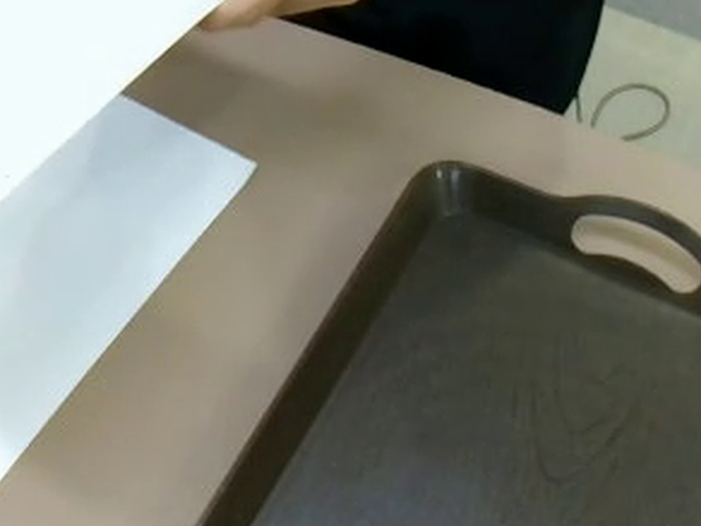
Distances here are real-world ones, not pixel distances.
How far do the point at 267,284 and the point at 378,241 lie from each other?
78mm

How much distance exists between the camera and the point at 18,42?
411 millimetres

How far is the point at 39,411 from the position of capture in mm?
511

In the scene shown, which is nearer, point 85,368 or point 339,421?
point 339,421

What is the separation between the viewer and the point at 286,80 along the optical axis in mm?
624

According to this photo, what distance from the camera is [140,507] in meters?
0.476

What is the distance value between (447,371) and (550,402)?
6.2 centimetres

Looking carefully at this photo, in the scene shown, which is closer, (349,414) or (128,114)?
(349,414)

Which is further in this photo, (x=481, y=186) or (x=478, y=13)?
(x=478, y=13)

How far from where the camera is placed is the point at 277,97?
61.7cm

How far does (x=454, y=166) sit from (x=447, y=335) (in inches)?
4.18

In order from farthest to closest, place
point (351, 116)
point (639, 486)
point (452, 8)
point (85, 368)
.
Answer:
1. point (452, 8)
2. point (351, 116)
3. point (85, 368)
4. point (639, 486)

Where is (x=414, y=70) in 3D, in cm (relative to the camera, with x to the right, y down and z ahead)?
(4.6, -13.9, 61.7)

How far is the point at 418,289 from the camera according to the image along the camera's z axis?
1.714 ft

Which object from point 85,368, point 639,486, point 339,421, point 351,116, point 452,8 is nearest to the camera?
point 639,486

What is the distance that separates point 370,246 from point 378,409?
0.096 meters

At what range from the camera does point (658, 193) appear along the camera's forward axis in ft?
1.792

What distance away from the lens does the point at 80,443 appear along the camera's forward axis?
500 millimetres

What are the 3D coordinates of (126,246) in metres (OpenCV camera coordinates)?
(-0.149, -0.012, 0.566)

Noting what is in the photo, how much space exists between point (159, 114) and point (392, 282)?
8.92 inches

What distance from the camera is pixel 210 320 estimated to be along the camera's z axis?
1.744 ft

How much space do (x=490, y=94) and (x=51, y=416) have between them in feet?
1.200

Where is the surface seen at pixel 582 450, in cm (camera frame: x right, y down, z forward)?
(12.9, 10.3, 46.2)
